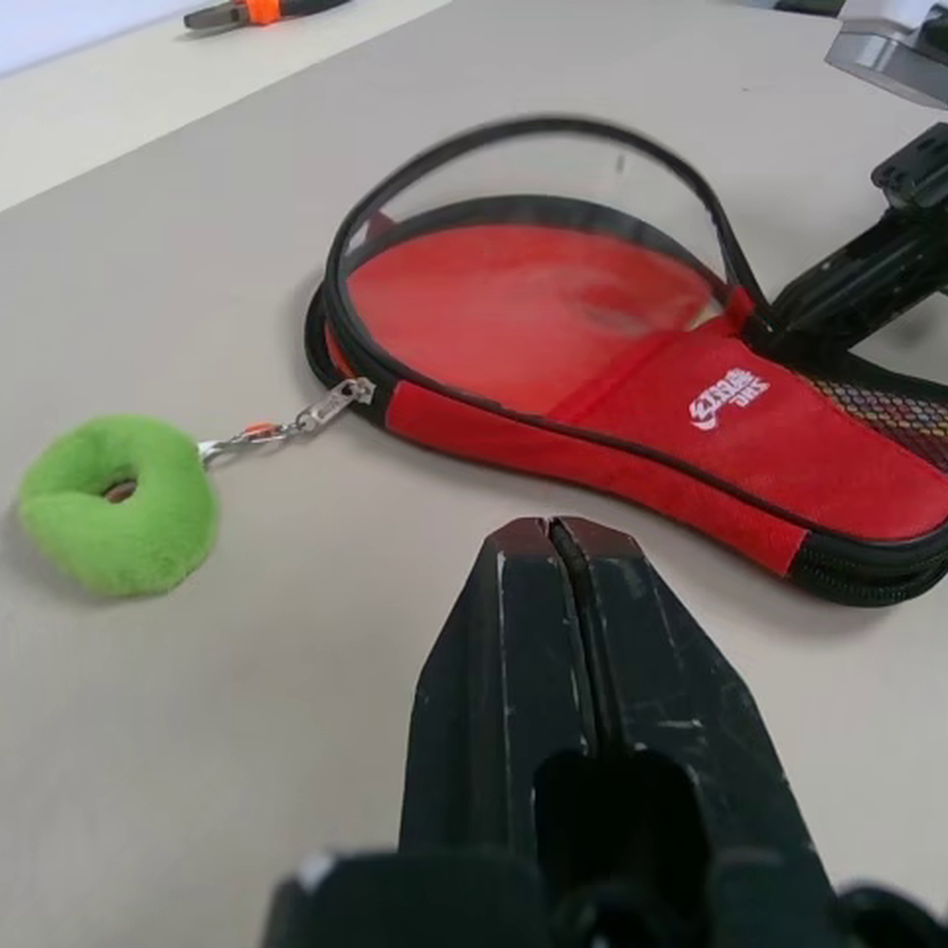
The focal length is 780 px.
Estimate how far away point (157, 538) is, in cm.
22.4
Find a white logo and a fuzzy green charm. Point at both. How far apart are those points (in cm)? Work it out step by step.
White logo: at (741, 386), depth ≈ 26.1 cm
Fuzzy green charm: at (117, 502), depth ≈ 23.3 cm
Difference across the image ≈ 20.1 cm
Depth difference = 26.1 - 23.3 = 2.8 cm
Straight-line distance = sqrt(difference across the image^2 + depth difference^2) = sqrt(20.1^2 + 2.8^2) = 20.3 cm
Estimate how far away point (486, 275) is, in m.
0.29
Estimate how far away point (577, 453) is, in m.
0.25
